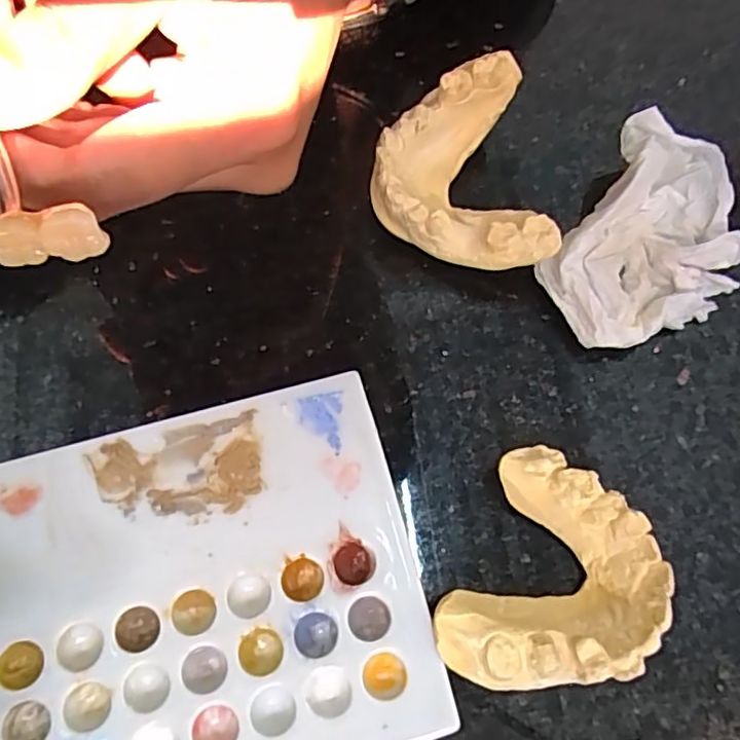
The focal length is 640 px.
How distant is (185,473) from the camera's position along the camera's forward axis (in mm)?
169

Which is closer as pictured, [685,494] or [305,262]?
[685,494]

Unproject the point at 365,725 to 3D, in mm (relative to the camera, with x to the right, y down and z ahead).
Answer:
(-1, 83, 149)

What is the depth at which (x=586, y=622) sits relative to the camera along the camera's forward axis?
0.530 ft

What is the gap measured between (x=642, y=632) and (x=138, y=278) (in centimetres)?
17.3

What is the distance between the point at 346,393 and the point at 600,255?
0.090 metres

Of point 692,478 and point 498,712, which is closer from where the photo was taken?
point 498,712

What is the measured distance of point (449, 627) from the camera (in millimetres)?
152

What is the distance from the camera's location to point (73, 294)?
0.197m

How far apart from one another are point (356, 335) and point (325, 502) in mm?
55

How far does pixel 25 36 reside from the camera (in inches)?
4.96

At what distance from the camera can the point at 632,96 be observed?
0.236 metres

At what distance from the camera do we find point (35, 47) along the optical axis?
0.415 feet

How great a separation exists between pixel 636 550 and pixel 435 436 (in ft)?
0.199

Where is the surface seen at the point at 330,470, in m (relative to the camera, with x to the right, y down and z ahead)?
(-0.011, 0.027, 0.171)

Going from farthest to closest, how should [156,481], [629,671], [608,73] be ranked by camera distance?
[608,73]
[156,481]
[629,671]

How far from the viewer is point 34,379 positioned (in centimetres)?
18.7

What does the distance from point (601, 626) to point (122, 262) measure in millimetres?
174

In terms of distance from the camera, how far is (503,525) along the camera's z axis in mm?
178

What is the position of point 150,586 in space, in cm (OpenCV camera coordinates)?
(-5.5, 5.4, 15.8)

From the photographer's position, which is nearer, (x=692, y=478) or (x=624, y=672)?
(x=624, y=672)

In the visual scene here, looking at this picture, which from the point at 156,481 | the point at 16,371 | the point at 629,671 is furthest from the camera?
the point at 16,371
